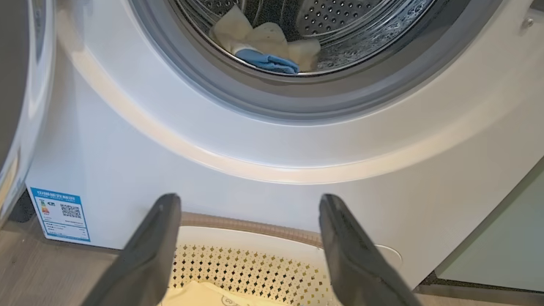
Please tell me the depth of the point at (118, 77) as seen from the camera. I need it in millimeters. Format: JSON
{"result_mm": 366}

Which sits closer to the camera, the point at (138, 3) or the point at (378, 83), in this frame? Format: JSON
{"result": "point at (138, 3)"}

Report the depth value at the point at (538, 10). I need it in millimeters. Format: JSON
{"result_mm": 316}

So how far away from us is the point at (367, 15) in this picture in millimeters? Format: JSON
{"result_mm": 671}

Length of the straight line joining the point at (118, 77) and the point at (354, 151) in millimeters? Format: JSON
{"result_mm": 273}

What's the straight distance from the point at (538, 10) over to the point at (138, 3) in millimeters? Format: JSON
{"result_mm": 354}

